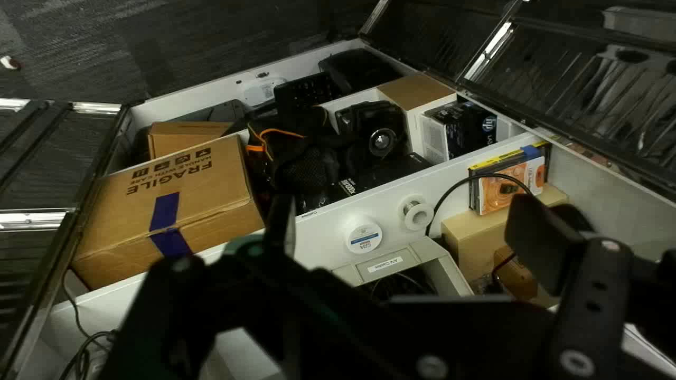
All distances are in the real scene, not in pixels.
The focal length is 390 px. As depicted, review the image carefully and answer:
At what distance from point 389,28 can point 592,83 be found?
705mm

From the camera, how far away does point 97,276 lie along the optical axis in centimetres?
67.4

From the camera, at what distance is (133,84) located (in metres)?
1.267

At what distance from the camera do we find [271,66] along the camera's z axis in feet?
4.164

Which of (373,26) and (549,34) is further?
(373,26)

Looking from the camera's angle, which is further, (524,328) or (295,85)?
(295,85)

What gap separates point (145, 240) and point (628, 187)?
0.763 m

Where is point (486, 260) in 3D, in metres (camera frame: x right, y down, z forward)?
(0.267, 0.127, 0.708)

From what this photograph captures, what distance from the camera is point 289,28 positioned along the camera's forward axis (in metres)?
1.292

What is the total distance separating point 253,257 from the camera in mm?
111

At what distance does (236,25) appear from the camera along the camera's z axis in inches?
49.29

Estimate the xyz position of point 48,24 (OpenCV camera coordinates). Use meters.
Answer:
(-0.846, -0.484, 1.128)

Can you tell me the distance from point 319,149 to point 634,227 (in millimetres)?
540

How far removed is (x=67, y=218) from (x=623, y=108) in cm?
92.1

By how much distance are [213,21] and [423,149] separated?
824mm

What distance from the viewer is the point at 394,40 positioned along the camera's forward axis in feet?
3.658

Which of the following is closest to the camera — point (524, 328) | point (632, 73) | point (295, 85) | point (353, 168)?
point (524, 328)

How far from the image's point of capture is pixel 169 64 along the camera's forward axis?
1263 millimetres

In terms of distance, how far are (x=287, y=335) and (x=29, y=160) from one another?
103.0 centimetres

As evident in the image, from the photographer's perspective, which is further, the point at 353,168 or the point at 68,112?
the point at 68,112

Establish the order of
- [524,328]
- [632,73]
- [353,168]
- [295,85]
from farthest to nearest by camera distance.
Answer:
1. [295,85]
2. [353,168]
3. [632,73]
4. [524,328]

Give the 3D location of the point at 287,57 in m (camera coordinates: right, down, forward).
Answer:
(-0.181, -0.463, 1.340)

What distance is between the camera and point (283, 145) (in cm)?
80.3
